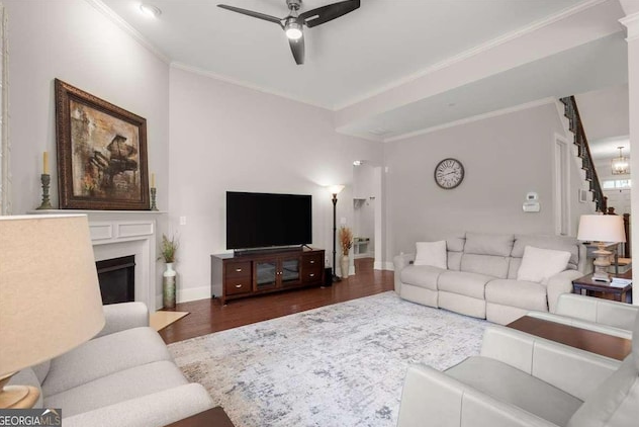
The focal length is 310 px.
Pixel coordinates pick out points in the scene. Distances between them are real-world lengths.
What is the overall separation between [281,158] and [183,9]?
7.96 feet

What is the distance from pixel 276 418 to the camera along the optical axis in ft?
5.93

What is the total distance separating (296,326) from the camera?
10.8 ft

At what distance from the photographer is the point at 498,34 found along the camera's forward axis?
11.0 feet

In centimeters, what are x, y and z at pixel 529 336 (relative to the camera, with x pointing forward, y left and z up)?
(150, -103, -60)

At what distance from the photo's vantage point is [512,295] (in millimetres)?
3238

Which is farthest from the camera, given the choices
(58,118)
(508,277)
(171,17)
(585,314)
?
(508,277)

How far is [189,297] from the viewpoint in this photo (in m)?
4.17

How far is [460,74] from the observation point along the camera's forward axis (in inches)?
149

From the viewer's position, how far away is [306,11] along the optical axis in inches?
113

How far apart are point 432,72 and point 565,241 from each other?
262 cm

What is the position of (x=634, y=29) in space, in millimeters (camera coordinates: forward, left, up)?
(2346, -2409, 1404)

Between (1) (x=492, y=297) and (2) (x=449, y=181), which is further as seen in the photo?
(2) (x=449, y=181)

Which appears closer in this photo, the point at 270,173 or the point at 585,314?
the point at 585,314

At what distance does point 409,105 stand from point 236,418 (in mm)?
4281

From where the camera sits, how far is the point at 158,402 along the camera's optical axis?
38.2 inches

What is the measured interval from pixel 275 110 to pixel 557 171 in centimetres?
439

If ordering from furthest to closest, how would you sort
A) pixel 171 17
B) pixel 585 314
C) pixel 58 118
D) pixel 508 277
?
pixel 508 277, pixel 171 17, pixel 58 118, pixel 585 314

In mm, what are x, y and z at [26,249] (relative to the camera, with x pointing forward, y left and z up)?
(507, 482, -59)

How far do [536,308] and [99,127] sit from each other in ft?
15.2

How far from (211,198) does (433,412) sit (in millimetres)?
3876

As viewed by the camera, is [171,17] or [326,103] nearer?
[171,17]

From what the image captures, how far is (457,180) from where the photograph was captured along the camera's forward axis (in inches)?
215
